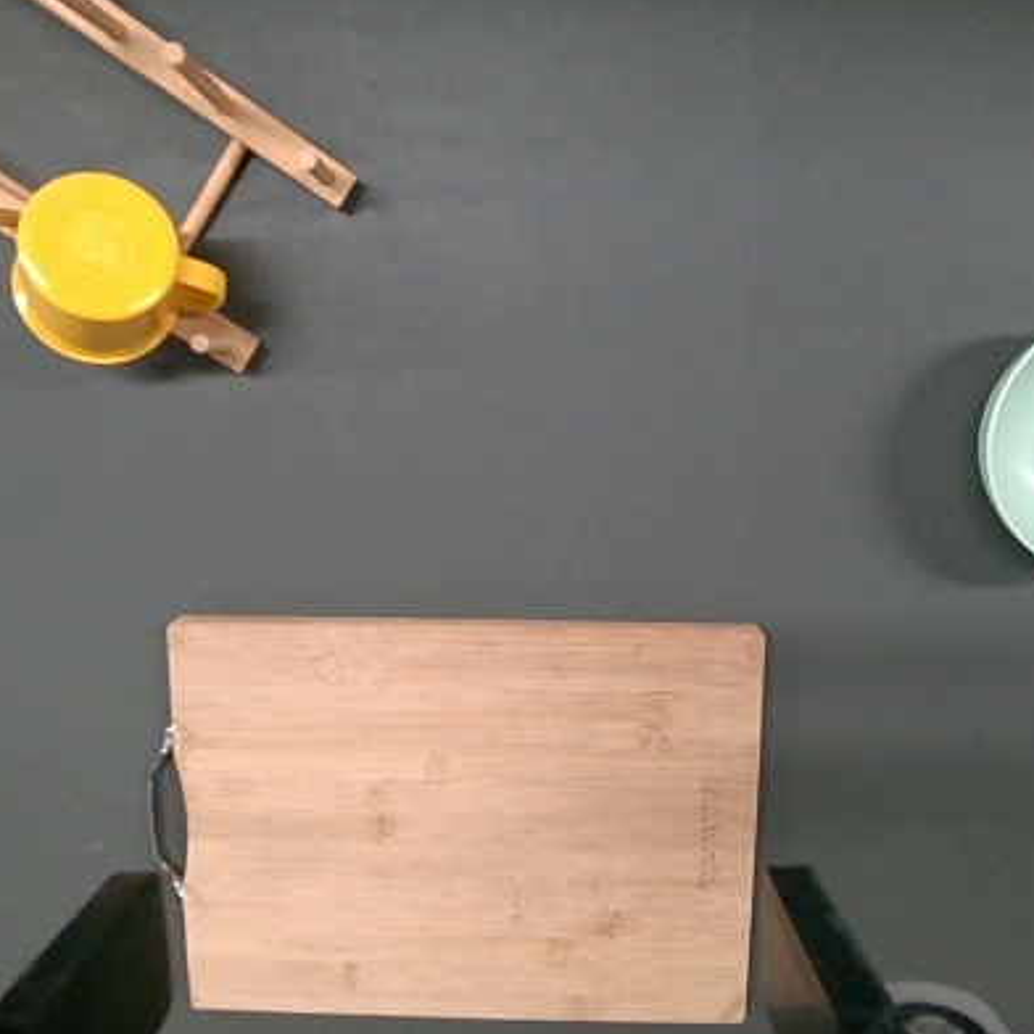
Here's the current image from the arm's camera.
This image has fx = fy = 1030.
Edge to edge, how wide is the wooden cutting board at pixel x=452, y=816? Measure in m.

Approximately 0.323 metres.

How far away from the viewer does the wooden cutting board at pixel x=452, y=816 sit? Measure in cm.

I'd say 58.1 centimetres.

